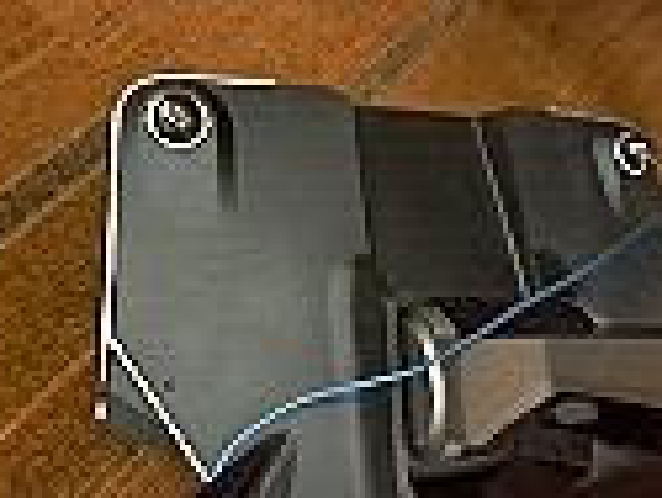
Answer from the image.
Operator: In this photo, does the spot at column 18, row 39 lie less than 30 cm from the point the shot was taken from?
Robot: no
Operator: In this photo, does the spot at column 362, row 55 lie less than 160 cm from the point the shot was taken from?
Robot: yes
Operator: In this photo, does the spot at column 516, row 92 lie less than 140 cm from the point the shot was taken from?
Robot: yes
